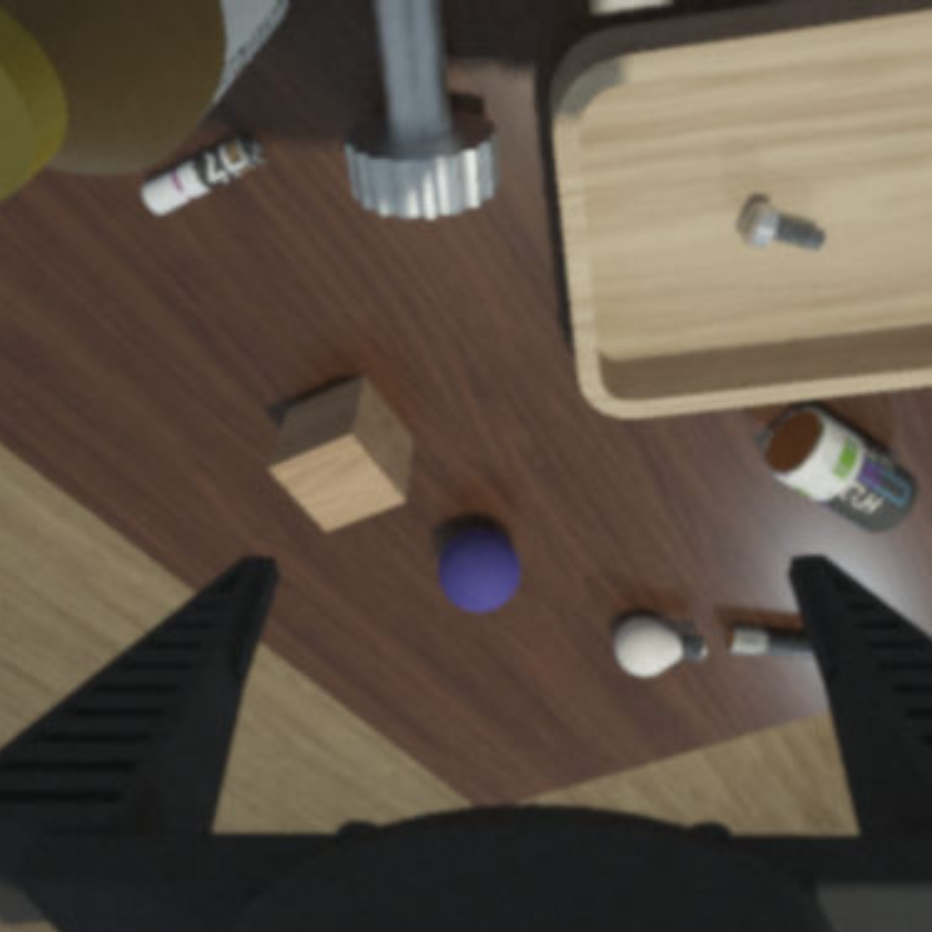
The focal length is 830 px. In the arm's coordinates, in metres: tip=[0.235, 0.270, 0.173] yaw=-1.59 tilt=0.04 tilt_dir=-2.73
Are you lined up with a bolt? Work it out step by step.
Bolt: pixel (418, 130)
Going straight down, the gripper lands at: (519, 137)
Error right in the image ≈ -0.031 m
Error up in the image ≈ 0.014 m
Image right, in the arm's axes = (cos(yaw), sin(yaw)) = (cos(-1.59), sin(-1.59)) = (-0.019, -1.000)
Image up, in the arm's axes = (-sin(yaw), cos(yaw)) = (1.000, -0.019)
Move = error right · image right + error up · image up = -0.031 · (-0.019, -1.000) + 0.014 · (1.000, -0.019) = (0.015, 0.031) m
Target = tip + move = (0.235, 0.270) + (0.015, 0.031) = (0.250, 0.301) m
Distance to move = √(0.015² + 0.031²) = 0.034 m
Lined up (within 0.02 m)? 0.034 ≥ 0.02, so no
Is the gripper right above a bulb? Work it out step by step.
Bulb: pixel (654, 647)
Going straight down, the gripper lands at: (519, 137)
Error right in the image ≈ 0.066 m
Error up in the image ≈ -0.257 m
Image right, in the arm's axes = (cos(yaw), sin(yaw)) = (cos(-1.59), sin(-1.59)) = (-0.019, -1.000)
Image up, in the arm's axes = (-sin(yaw), cos(yaw)) = (1.000, -0.019)
Move = error right · image right + error up · image up = 0.066 · (-0.019, -1.000) + (-0.257) · (1.000, -0.019) = (-0.258, -0.061) m
Target = tip + move = (0.235, 0.270) + (-0.258, -0.061) = (-0.023, 0.209) m
Distance to move = √((-0.258)² + (-0.061)²) = 0.265 m
Lined up (within 0.02 m)? 0.265 ≥ 0.02, so no
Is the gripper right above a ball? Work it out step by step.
Ball: pixel (478, 570)
Going straight down, the gripper lands at: (519, 137)
Error right in the image ≈ -0.022 m
Error up in the image ≈ -0.183 m
Image right, in the arm's axes = (cos(yaw), sin(yaw)) = (cos(-1.59), sin(-1.59)) = (-0.019, -1.000)
Image up, in the arm's axes = (-sin(yaw), cos(yaw)) = (1.000, -0.019)
Move = error right · image right + error up · image up = -0.022 · (-0.019, -1.000) + (-0.183) · (1.000, -0.019) = (-0.183, 0.025) m
Target = tip + move = (0.235, 0.270) + (-0.183, 0.025) = (0.052, 0.295) m
Distance to move = √((-0.183)² + 0.025²) = 0.185 m
Lined up (within 0.02 m)? 0.185 ≥ 0.02, so no
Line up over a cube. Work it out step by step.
Cube: pixel (344, 456)
Going straight down, the gripper lands at: (519, 137)
Error right in the image ≈ -0.072 m
Error up in the image ≈ -0.108 m
Image right, in the arm's axes = (cos(yaw), sin(yaw)) = (cos(-1.59), sin(-1.59)) = (-0.019, -1.000)
Image up, in the arm's axes = (-sin(yaw), cos(yaw)) = (1.000, -0.019)
Move = error right · image right + error up · image up = -0.072 · (-0.019, -1.000) + (-0.108) · (1.000, -0.019) = (-0.107, 0.074) m
Target = tip + move = (0.235, 0.270) + (-0.107, 0.074) = (0.128, 0.344) m
Distance to move = √((-0.107)² + 0.074²) = 0.130 m
Already lined up (within 0.02 m)? 0.130 ≥ 0.02, so no
